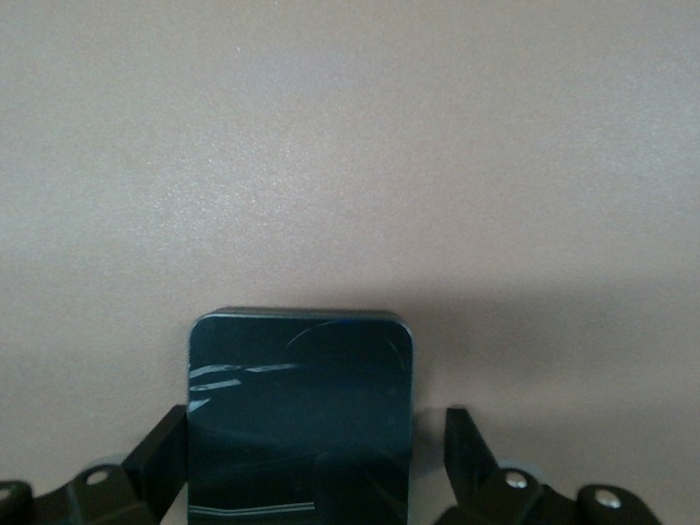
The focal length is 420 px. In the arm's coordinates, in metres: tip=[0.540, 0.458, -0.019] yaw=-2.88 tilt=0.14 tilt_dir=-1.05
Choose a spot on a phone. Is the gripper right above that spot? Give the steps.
Phone: pixel (300, 409)
Where the gripper would land: (324, 418)
Offset right in the picture ≈ -0.006 m
Offset up in the picture ≈ 0.012 m
Picture right, in the arm's axes = (cos(yaw), sin(yaw)) = (cos(-2.88), sin(-2.88)) = (-0.966, -0.259)
Picture up, in the arm's axes = (-sin(yaw), cos(yaw)) = (0.259, -0.966)
Move = offset right * picture right + offset up * picture up = -0.006 * (-0.966, -0.259) + 0.012 * (0.259, -0.966) = (0.009, -0.010) m
Goal = tip + move = (0.540, 0.458) + (0.009, -0.010) = (0.549, 0.448) m
Distance to move = sqrt(0.009^2 + (-0.010)^2) = 0.013 m
Lined up (within 0.02 m)? 0.013 < 0.02, so yes
